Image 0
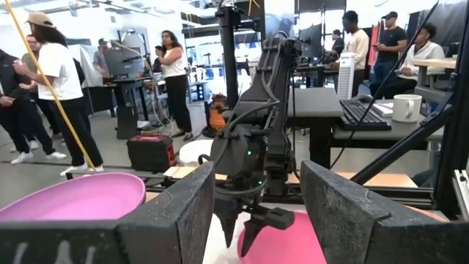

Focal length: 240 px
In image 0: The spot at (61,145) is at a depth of 3.56 meters.
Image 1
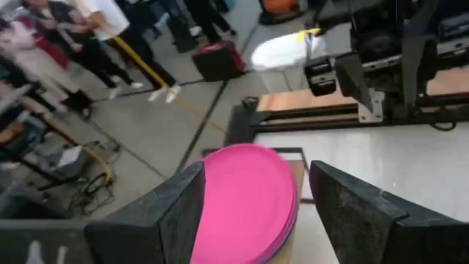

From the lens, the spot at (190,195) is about 0.08 meters away.
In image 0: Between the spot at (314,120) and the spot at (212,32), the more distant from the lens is the spot at (212,32).
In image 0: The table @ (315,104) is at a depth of 0.93 meters.
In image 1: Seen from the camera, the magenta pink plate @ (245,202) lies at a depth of 0.34 meters.
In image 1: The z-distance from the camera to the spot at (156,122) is 2.69 meters.
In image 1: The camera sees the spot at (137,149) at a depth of 2.48 meters.
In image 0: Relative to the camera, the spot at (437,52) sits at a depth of 2.69 meters.
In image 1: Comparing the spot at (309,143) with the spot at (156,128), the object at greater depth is the spot at (156,128).
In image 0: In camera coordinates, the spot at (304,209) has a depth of 0.55 meters.
